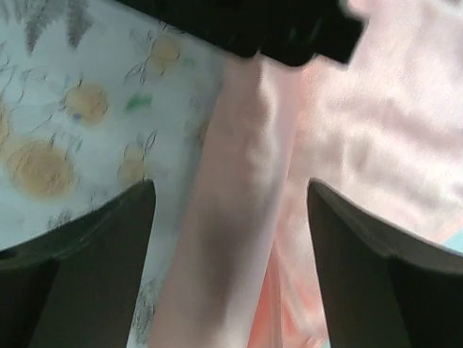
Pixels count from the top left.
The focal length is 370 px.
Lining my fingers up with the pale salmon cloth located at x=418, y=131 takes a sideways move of 0.096 m to the right.
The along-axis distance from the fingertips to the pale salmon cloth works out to 0.044 m.
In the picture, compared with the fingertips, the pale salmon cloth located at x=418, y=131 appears higher.
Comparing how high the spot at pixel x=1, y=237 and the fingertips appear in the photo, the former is lower.
